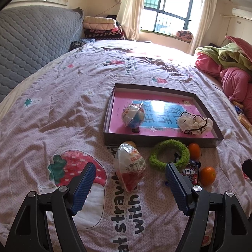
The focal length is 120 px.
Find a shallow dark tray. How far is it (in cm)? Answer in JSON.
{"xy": [158, 140], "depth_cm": 24.2}
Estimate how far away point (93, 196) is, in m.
0.172
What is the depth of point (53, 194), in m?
0.062
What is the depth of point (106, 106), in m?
0.330
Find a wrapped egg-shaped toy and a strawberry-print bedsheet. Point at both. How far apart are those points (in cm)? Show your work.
Wrapped egg-shaped toy: at (130, 166), depth ≈ 17.5 cm
Strawberry-print bedsheet: at (46, 116), depth ≈ 27.7 cm
Gap across the image ≈ 26.0 cm
Depth gap = 27.7 - 17.5 = 10.2 cm
Total distance = sqrt(gap across the image^2 + depth gap^2) = sqrt(26.0^2 + 10.2^2) = 27.9 cm
